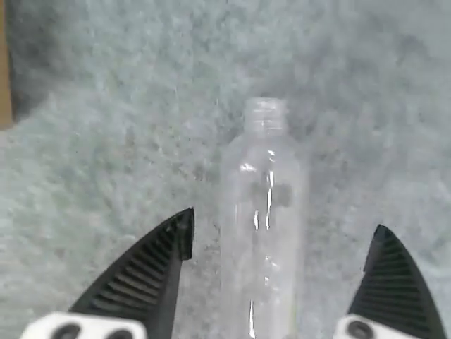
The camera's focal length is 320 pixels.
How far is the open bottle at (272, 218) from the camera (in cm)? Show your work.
Actual span ≈ 5.1 cm
Opposite edges: (219, 216), (306, 220)
Span in the image = √((306 − 219)² + (220 − 216)²) = 87 px
Distance = focal length × actual span / span in the image = 320 × 5.1 / 87 = 18.8 cm
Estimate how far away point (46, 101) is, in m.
0.155
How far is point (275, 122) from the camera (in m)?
0.170
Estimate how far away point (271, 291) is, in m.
0.197
